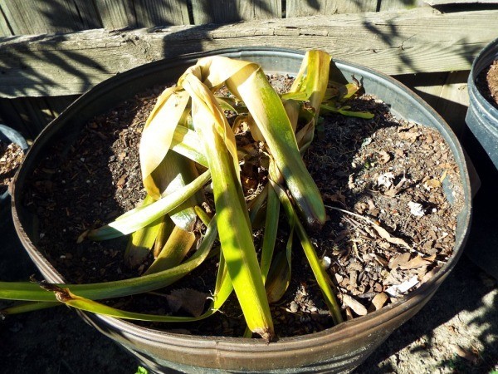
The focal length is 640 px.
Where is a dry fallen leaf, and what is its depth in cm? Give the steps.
Pixel: (187, 301)
Endpoints: (166, 297), (204, 303)
Size in the image = √((204 − 166)² + (303 − 297)²) = 38 px
Real size ≈ 4.5 cm
Distance = focal length × real size / size in the image = 640 × 4.5 / 38 = 75.8 cm
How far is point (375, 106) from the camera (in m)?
0.969
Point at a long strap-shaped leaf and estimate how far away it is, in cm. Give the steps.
Pixel: (231, 206)
Endpoints: (193, 69), (266, 338)
Size in the image = √((266 − 193)² + (338 − 69)²) = 279 px
Real size ≈ 32.4 cm
Distance = focal length × real size / size in the image = 640 × 32.4 / 279 = 74.3 cm
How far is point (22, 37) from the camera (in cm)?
107.3
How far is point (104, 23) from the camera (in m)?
1.067
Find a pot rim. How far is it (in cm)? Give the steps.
Pixel: (258, 342)
Endpoints: (22, 243), (464, 239)
Size in the image = √((464 − 22)² + (243 − 239)²) = 442 px
Real size ≈ 45.9 cm
Distance = focal length × real size / size in the image = 640 × 45.9 / 442 = 66.5 cm
